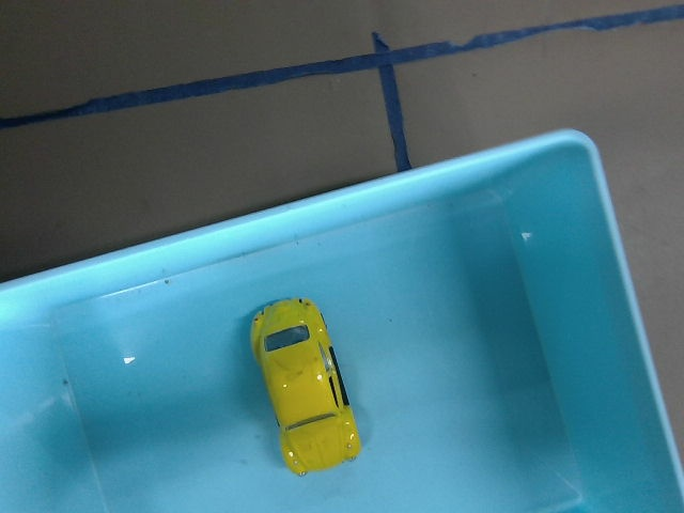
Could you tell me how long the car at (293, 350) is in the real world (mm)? It's about 104 mm long.
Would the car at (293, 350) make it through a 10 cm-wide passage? Yes.
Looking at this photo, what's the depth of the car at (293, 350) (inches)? It's roughly 11 in from the lens.
